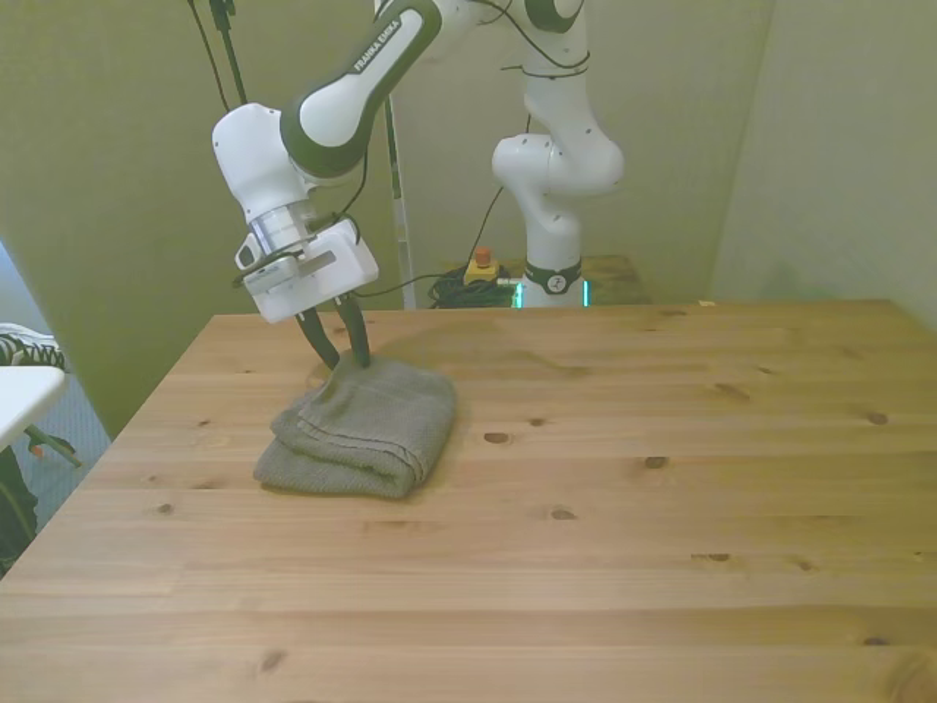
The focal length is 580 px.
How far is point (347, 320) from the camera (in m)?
0.744
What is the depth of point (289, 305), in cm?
77.2
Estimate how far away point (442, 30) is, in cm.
71.4
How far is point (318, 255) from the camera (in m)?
0.720
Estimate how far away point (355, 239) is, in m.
0.701
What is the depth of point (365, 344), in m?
0.763
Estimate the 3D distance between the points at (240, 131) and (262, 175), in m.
0.055
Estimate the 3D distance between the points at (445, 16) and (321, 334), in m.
0.434
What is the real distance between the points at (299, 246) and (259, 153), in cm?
11.7
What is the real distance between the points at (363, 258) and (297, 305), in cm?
12.6
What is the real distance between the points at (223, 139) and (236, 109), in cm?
4.0
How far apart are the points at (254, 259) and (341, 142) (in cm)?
20.9
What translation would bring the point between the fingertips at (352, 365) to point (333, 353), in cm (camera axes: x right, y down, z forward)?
-2.9, -1.6, 1.4
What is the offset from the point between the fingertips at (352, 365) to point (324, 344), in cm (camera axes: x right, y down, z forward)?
-3.9, -2.8, 0.4
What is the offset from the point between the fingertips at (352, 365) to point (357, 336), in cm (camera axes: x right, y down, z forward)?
1.5, -3.9, -3.5
